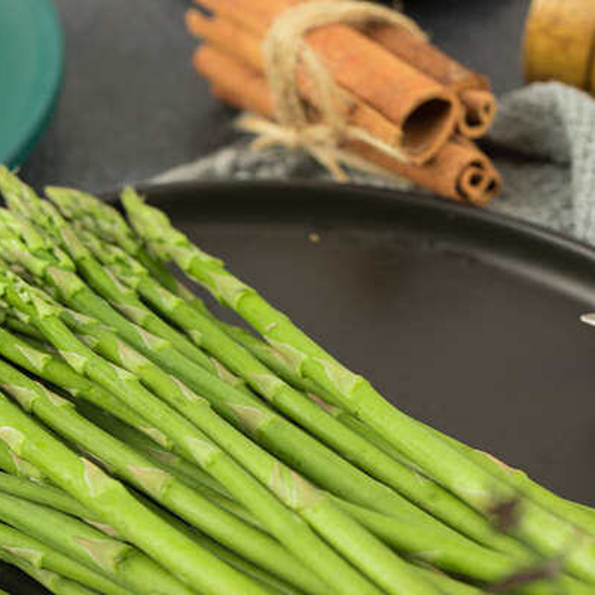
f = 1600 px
Query: Quick one: depth of the asparagus spear at (290, 403) in inches?
Result: 14.0
Query: Distance of the cinnamon stick at (432, 176) from the lens in inches?
Result: 18.3
Query: For the log: distance between the point at (171, 149) and the point at (424, 362) in inches?
Result: 5.8
Query: What's the distance to the point at (591, 222) from the camera position in inches?
Result: 17.9
Query: which is deeper the point at (171, 149) or the point at (424, 362)
Result: point at (171, 149)
Query: How far is the point at (333, 51) from where the picture was taken in inches?
Result: 18.8
